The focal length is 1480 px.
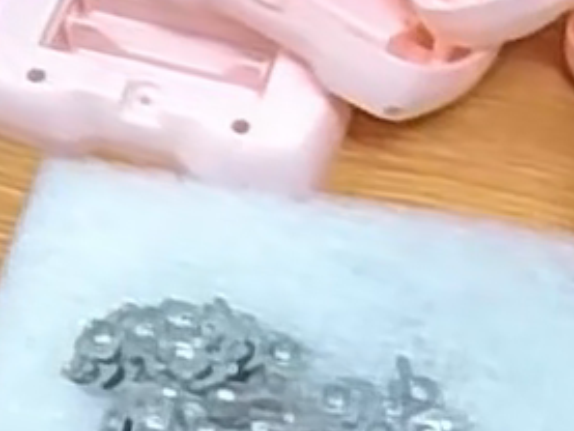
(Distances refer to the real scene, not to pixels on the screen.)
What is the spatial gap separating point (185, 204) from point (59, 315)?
0.125 ft

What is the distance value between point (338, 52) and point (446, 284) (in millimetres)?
56

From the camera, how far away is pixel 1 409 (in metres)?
0.299

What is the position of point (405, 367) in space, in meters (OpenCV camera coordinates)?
(0.025, 0.032, 0.306)

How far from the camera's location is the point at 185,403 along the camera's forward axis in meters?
0.294

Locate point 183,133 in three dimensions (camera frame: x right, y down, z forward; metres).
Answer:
(-0.023, -0.018, 0.331)

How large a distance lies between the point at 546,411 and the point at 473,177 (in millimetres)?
66

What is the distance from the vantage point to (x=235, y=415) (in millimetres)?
293

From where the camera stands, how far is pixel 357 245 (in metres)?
0.324

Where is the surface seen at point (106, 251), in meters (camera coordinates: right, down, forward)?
(-0.039, 0.008, 0.319)

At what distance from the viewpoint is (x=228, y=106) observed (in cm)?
33.2

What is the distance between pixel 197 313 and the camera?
1.016 feet

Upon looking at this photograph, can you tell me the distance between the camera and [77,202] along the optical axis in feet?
1.068

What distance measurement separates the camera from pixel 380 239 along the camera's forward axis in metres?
0.325

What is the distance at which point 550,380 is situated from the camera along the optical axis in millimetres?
306
